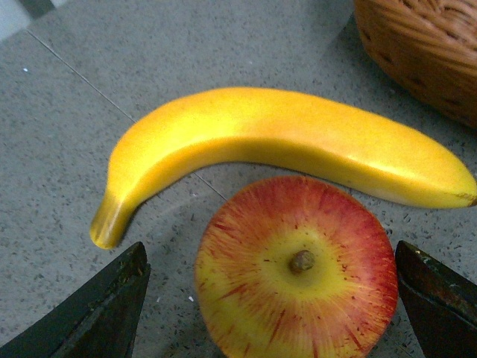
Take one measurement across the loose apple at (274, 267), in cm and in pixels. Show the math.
Physical size ≈ 6.3 cm
Opposite edges: (194, 267), (395, 267)
Size in the image = 395 − 194 = 201 px
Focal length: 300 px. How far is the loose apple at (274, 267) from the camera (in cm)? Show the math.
Distance from the camera = focal length × physical size / size in the image = 300 × 6.3 / 201 = 9.4 cm
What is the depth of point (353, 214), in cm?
9.5
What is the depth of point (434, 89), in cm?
15.5
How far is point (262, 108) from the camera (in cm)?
15.3
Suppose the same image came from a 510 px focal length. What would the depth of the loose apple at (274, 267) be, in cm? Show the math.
Distance from the camera = focal length × physical size / size in the image = 510 × 6.3 / 201 = 16.0 cm
